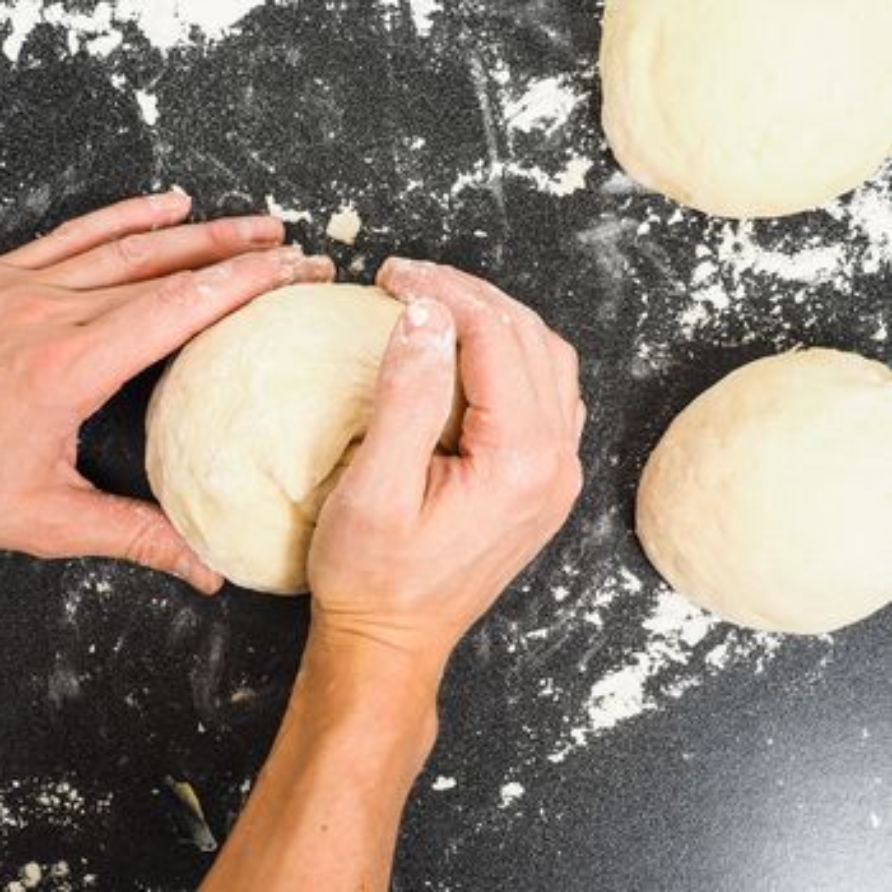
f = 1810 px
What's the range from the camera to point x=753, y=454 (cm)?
71.3 centimeters

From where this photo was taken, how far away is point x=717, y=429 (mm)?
727 millimeters

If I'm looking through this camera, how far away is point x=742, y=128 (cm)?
70.9 centimeters

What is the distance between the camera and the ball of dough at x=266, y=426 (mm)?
671 millimeters

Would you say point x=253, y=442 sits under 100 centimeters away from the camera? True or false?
True

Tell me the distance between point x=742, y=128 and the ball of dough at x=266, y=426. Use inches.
8.8 inches

